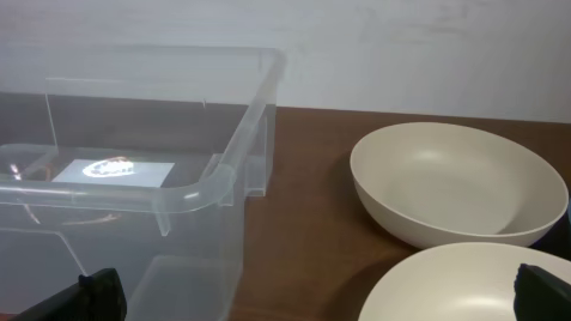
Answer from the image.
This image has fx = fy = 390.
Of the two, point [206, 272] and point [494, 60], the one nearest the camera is point [206, 272].
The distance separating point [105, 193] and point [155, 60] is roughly 26.5cm.
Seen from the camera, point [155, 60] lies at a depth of 42.8cm.
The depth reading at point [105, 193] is 20.1cm.
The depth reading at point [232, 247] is 27.1cm.
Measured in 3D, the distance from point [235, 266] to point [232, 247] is 3.2cm.
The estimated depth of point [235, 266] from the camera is 29.6cm.
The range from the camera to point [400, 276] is 26.5cm.
